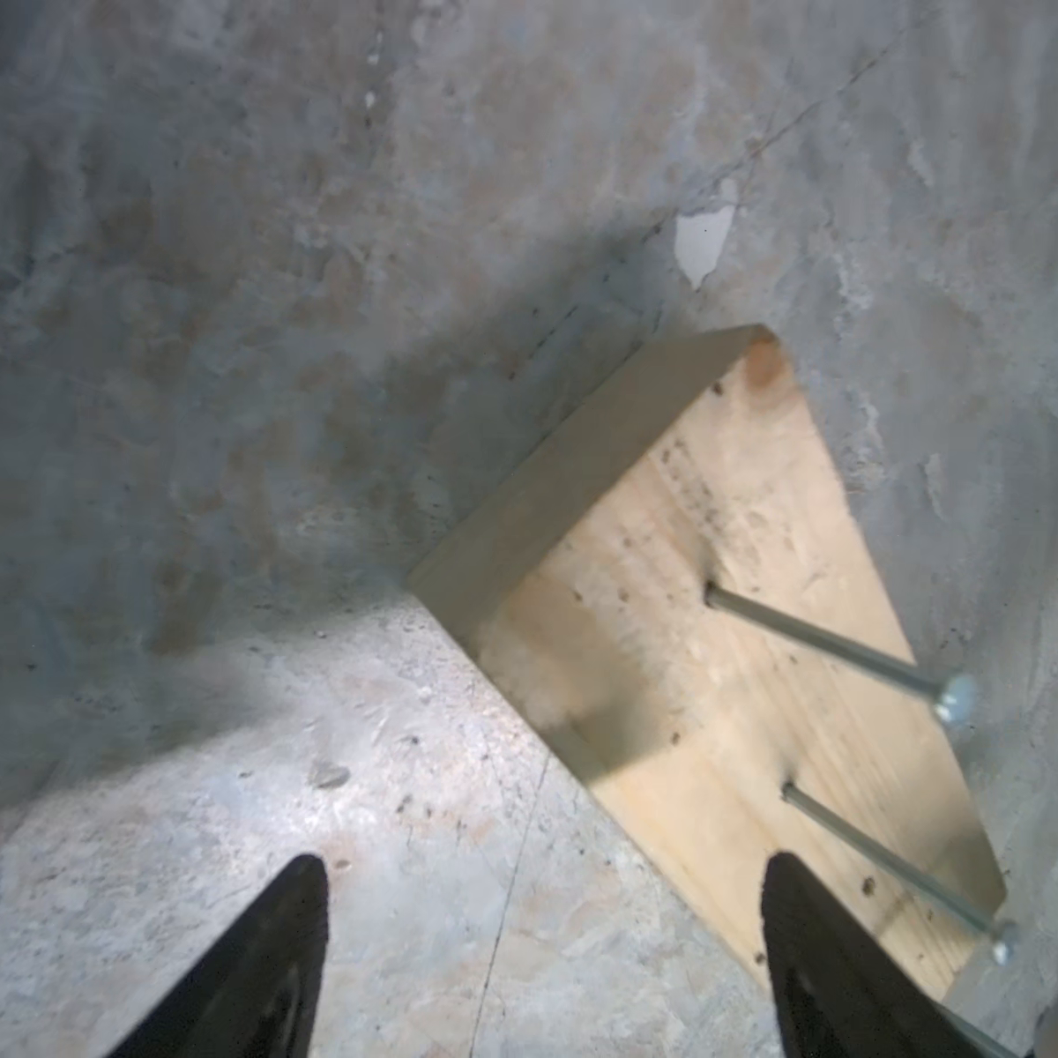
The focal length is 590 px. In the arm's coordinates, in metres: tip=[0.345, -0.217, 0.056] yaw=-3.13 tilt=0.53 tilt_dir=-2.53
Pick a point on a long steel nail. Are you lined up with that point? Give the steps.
Long steel nail: at (821, 817)
Where the gripper would land: (453, 737)
Gap right in the image ≈ 0.072 m
Gap up in the image ≈ -0.015 m
Image right, in the arm's axes = (cos(yaw), sin(yaw)) = (cos(-3.13), sin(-3.13)) = (-1.000, -0.012)
Image up, in the arm's axes = (-sin(yaw), cos(yaw)) = (0.012, -1.000)
Move = gap right × image right + gap up × image up = 0.072 × (-1.000, -0.012) + (-0.015) × (0.012, -1.000) = (-0.072, 0.014) m
Target = tip + move = (0.345, -0.217) + (-0.072, 0.014) = (0.273, -0.203) m
Distance to move = √((-0.072)² + 0.014²) = 0.073 m
Lined up (within 0.02 m)? 0.073 ≥ 0.02, so no
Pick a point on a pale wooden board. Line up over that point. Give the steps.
Pale wooden board: at (680, 487)
Where the gripper would land: (453, 737)
Gap right in the image ≈ 0.031 m
Gap up in the image ≈ 0.057 m
Image right, in the arm's axes = (cos(yaw), sin(yaw)) = (cos(-3.13), sin(-3.13)) = (-1.000, -0.012)
Image up, in the arm's axes = (-sin(yaw), cos(yaw)) = (0.012, -1.000)
Move = gap right × image right + gap up × image up = 0.031 × (-1.000, -0.012) + 0.057 × (0.012, -1.000) = (-0.030, -0.057) m
Target = tip + move = (0.345, -0.217) + (-0.030, -0.057) = (0.315, -0.274) m
Distance to move = √((-0.030)² + (-0.057)²) = 0.064 m
Already lined up (within 0.02 m)? 0.064 ≥ 0.02, so no
